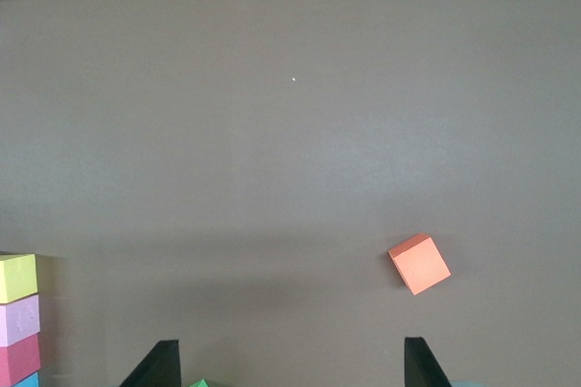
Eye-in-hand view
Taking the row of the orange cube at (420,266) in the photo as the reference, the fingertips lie below it.
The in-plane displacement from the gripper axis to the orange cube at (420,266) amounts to 16 centimetres to the right and 7 centimetres down.
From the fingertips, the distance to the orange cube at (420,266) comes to 41 centimetres.
